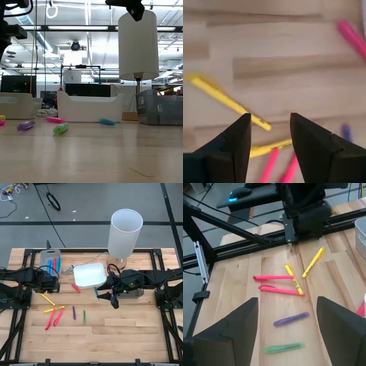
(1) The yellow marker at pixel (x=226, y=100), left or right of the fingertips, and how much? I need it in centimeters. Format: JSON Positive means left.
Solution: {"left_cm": 5.2}
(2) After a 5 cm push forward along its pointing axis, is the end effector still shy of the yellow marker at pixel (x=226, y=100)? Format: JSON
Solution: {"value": true}
